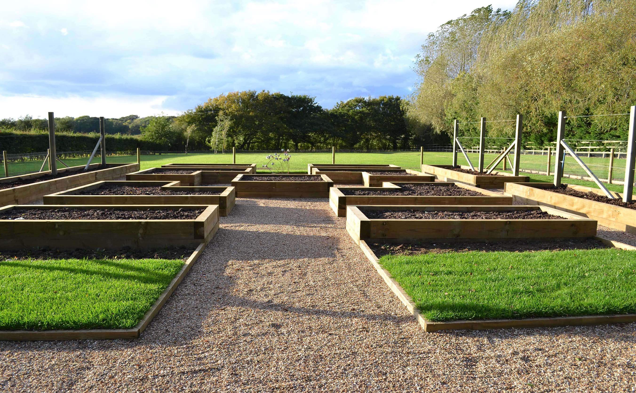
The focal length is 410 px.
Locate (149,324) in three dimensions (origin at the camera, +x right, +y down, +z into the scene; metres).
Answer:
(-1.31, 0.99, 3.16)

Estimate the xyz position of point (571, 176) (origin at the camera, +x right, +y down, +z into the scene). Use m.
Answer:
(8.97, -0.70, 14.38)

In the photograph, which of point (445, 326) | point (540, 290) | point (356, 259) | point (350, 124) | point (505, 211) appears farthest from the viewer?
point (350, 124)

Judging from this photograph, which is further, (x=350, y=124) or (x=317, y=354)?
(x=350, y=124)

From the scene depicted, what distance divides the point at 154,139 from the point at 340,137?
2211 cm

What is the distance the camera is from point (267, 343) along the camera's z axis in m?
2.90

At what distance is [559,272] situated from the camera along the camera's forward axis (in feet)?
13.6

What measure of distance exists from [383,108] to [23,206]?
48.2 meters

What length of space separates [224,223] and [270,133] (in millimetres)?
41440

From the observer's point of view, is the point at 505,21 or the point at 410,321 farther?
the point at 505,21

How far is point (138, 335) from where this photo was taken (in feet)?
9.72

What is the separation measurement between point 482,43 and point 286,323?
36.3m

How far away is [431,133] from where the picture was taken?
47406 millimetres

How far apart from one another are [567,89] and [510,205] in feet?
40.5

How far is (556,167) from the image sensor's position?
9547 millimetres

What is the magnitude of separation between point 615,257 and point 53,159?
12821mm

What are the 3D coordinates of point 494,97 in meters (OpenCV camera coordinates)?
(10.27, -5.75, 23.70)

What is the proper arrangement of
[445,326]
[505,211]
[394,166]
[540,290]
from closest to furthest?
[445,326] < [540,290] < [505,211] < [394,166]

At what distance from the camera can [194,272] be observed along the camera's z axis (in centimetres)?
440

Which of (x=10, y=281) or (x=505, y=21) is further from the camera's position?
(x=505, y=21)

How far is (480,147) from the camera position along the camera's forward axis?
13.5 meters

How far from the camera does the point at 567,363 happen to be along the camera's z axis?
2.69 metres

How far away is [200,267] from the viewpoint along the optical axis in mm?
4566
